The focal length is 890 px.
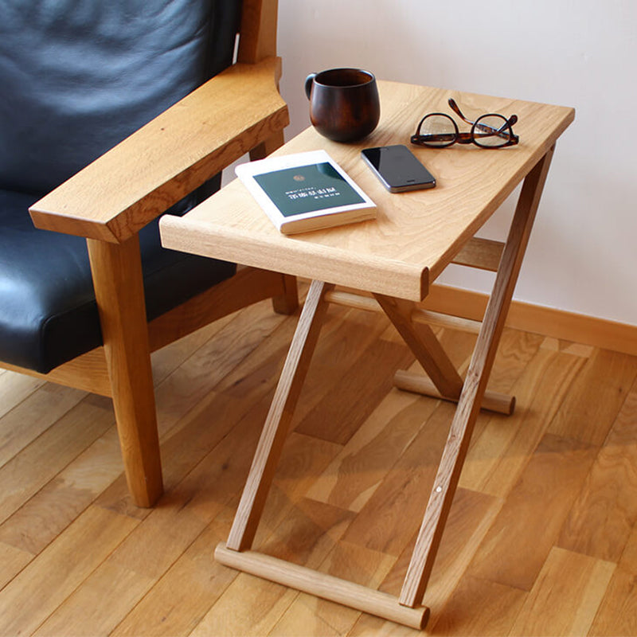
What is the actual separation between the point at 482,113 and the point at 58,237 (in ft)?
2.50

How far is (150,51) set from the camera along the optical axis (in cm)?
170

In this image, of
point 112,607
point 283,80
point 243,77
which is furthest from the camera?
point 283,80

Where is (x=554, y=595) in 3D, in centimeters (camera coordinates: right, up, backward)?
(38, -45, -144)

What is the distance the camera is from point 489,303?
1.46 meters

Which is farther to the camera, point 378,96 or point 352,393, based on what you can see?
point 352,393

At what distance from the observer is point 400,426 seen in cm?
183

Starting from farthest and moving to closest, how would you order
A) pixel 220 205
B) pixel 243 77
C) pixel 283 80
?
pixel 283 80 → pixel 243 77 → pixel 220 205

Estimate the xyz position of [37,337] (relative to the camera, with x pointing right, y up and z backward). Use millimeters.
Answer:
(-431, -29, -1369)

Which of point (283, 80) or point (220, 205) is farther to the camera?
point (283, 80)

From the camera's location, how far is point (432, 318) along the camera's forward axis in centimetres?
176

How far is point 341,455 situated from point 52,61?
97 centimetres

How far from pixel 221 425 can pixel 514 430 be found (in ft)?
1.96

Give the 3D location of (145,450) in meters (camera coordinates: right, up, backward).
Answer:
(-0.30, -0.23, -1.57)

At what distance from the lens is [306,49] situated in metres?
2.10

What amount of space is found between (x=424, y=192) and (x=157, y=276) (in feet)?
1.76

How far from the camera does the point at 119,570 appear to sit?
150 centimetres

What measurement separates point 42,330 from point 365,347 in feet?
2.91

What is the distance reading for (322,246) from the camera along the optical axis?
1.10m

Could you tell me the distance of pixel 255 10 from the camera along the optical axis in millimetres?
1744

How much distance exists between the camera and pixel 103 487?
1.68 meters

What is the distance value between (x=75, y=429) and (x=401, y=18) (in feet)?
3.70

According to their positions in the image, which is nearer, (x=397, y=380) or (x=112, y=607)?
(x=112, y=607)
